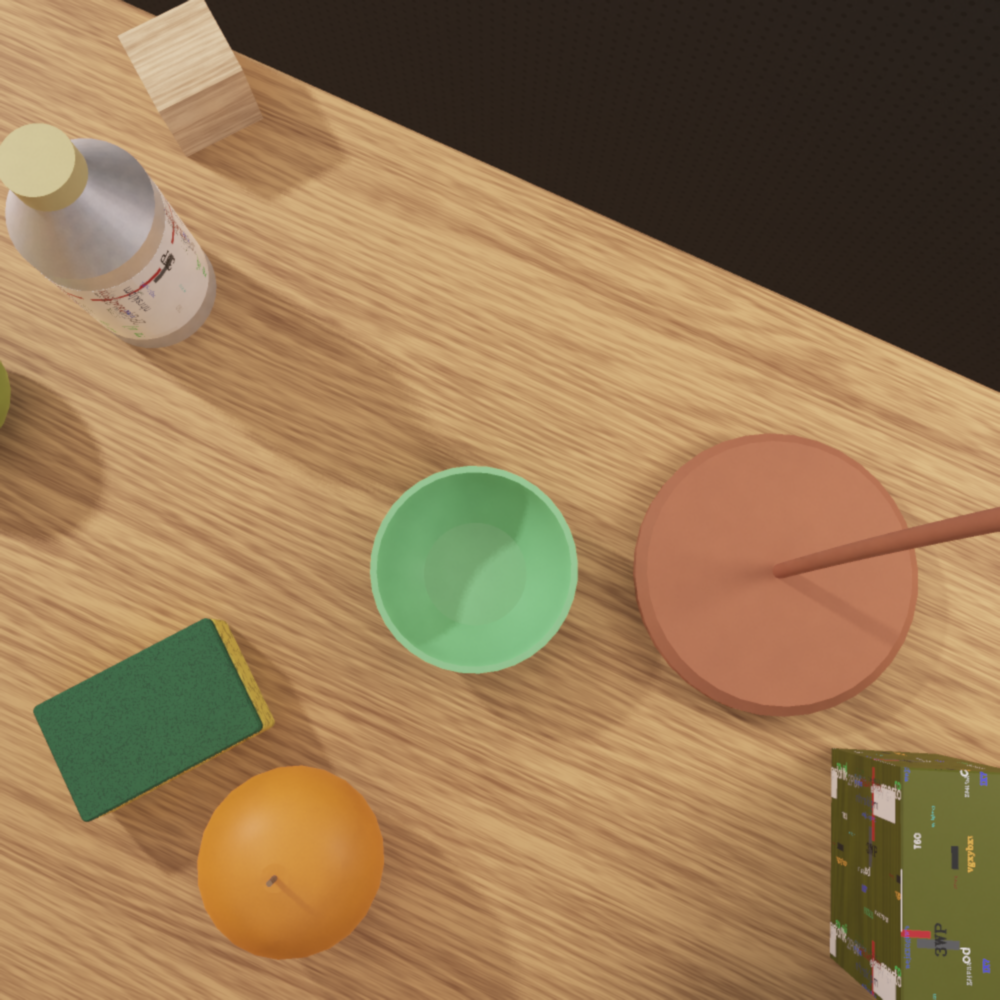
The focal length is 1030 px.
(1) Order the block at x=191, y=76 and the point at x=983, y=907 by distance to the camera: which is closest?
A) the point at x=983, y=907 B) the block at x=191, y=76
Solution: A
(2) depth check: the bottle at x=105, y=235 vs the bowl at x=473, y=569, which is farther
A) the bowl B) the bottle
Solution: A
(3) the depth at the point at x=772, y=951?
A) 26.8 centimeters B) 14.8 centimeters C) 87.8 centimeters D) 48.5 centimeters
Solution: D
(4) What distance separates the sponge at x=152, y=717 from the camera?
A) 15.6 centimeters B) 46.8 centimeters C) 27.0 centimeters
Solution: B
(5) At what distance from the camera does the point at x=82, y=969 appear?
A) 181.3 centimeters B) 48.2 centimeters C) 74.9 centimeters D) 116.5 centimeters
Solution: B
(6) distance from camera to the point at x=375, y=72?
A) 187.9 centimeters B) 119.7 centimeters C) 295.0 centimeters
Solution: B
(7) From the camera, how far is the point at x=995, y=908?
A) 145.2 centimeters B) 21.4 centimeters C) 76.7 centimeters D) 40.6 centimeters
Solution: D
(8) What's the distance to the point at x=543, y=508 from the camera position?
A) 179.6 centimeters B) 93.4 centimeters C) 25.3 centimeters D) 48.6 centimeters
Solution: D
